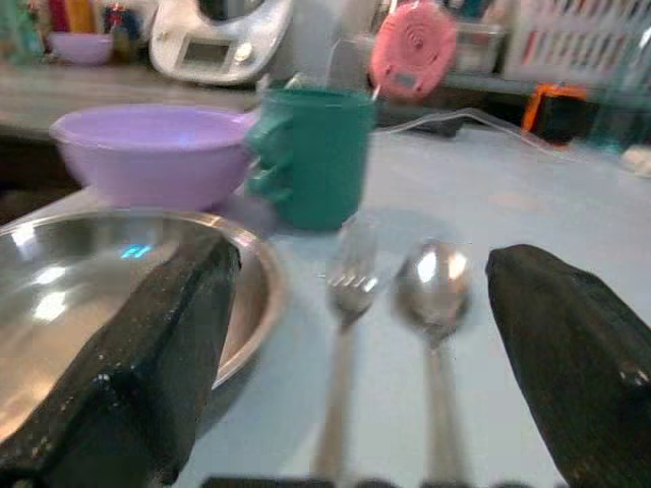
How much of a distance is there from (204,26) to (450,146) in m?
0.595

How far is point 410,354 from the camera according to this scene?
19.8 centimetres

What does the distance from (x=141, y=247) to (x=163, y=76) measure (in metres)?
0.809

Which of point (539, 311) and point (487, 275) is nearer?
point (539, 311)

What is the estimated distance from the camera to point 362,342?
20.2 cm

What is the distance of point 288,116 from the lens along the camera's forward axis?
268 mm

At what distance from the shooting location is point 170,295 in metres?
0.068

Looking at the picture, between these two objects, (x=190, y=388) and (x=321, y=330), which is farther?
(x=321, y=330)

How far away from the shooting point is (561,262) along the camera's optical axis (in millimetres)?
82

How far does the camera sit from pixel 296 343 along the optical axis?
0.649 feet

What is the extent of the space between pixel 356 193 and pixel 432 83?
1.538 feet

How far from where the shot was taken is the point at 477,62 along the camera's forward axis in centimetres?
72.2

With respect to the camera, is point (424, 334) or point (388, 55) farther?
point (388, 55)

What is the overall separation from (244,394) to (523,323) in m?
0.122

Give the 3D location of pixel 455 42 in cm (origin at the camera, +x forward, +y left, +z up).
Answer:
(67.4, -21.0, 32.2)

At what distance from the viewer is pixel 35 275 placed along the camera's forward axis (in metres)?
0.214

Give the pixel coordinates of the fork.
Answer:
[342, 306]

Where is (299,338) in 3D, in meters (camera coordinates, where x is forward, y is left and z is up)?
(0.201, 0.013, -0.048)
